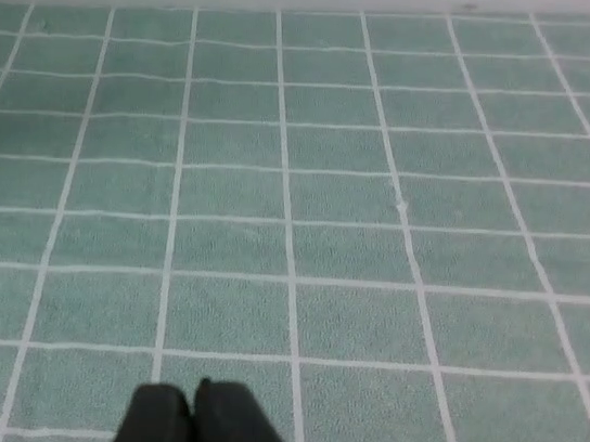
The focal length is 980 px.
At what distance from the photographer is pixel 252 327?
1.183 ft

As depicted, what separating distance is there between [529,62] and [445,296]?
0.21 metres

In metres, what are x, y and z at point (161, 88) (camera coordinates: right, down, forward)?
(-0.068, -0.068, 0.500)

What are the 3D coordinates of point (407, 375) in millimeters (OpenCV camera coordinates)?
(38, 53, 348)

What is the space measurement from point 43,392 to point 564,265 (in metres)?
0.21

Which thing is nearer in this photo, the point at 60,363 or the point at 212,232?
the point at 60,363

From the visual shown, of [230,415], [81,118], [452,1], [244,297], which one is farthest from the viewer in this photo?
[452,1]

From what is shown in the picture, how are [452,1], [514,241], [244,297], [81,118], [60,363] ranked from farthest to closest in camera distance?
[452,1] → [81,118] → [514,241] → [244,297] → [60,363]

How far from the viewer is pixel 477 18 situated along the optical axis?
0.59 m

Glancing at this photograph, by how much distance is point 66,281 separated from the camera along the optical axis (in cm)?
37.2

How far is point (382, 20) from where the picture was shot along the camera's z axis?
22.92 inches

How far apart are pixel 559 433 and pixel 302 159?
0.17 metres

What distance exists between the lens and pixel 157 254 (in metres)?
0.39

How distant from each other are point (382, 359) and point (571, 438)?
6.4cm

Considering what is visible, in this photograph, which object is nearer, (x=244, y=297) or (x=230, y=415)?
(x=230, y=415)

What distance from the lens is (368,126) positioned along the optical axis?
483 mm

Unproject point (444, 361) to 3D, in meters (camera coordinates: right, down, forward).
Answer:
(0.051, 0.049, 0.356)

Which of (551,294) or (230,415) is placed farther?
(551,294)

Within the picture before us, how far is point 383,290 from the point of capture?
1.262ft

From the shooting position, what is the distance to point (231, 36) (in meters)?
0.56

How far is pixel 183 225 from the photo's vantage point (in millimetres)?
407

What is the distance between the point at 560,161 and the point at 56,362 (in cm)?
25.4

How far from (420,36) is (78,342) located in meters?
0.30
